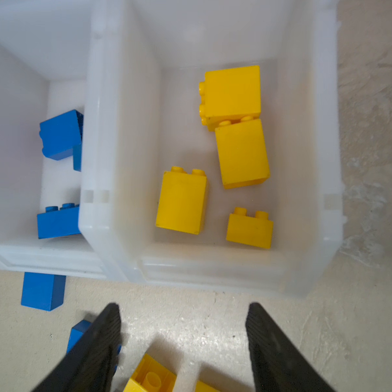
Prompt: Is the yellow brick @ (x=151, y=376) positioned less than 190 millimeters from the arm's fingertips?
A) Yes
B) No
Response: A)

